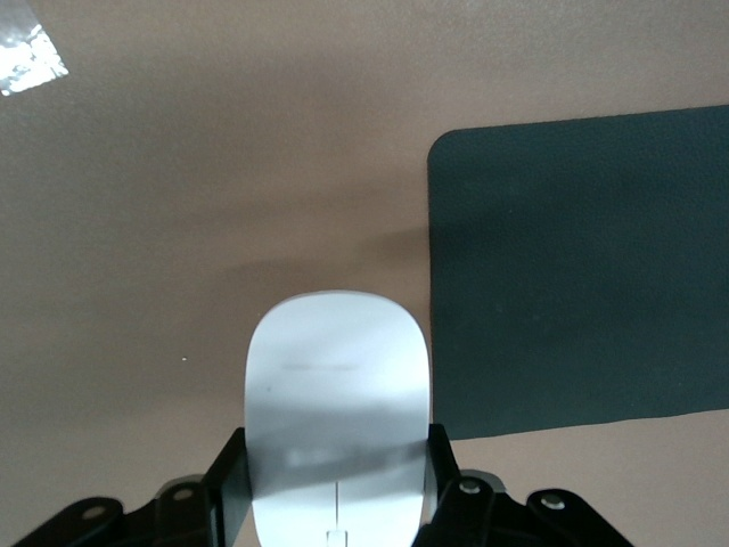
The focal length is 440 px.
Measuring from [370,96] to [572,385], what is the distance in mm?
174

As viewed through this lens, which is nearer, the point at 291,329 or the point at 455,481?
the point at 455,481

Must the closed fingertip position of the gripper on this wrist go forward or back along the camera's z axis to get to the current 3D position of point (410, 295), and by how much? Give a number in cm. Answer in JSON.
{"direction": "forward", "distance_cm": 3.3}

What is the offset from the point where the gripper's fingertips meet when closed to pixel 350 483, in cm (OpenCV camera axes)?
(0.4, 0.7, -1.6)

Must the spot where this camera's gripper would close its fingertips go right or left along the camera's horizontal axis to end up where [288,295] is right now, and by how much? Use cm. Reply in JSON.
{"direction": "left", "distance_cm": 2.4}

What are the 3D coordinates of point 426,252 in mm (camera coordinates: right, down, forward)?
(25, -11, 189)

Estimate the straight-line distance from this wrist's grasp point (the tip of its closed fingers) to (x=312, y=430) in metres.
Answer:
0.025

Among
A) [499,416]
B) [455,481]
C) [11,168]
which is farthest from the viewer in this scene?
[499,416]

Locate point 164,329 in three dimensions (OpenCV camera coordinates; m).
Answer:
(-0.091, 0.023, 0.198)

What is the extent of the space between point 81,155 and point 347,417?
13.6cm

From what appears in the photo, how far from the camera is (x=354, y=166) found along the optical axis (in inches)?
6.69

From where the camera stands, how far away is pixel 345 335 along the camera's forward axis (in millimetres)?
141

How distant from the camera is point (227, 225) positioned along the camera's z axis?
0.177 metres

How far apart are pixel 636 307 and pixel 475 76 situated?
0.132 metres

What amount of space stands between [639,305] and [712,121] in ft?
0.271

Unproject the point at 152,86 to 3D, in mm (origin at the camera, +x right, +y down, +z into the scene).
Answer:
(-75, -67, 153)

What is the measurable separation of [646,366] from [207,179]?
0.227 m

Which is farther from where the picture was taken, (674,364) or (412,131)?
(674,364)

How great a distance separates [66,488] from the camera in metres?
0.239

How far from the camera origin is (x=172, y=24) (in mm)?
145

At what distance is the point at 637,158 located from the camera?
0.175m

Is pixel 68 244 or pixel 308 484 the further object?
pixel 68 244

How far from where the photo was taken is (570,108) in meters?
0.165

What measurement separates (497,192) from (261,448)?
13.0 centimetres

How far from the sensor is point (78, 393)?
210mm

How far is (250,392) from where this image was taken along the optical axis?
143mm

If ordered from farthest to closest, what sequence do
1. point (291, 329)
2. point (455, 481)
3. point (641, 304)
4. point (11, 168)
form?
point (641, 304), point (11, 168), point (291, 329), point (455, 481)
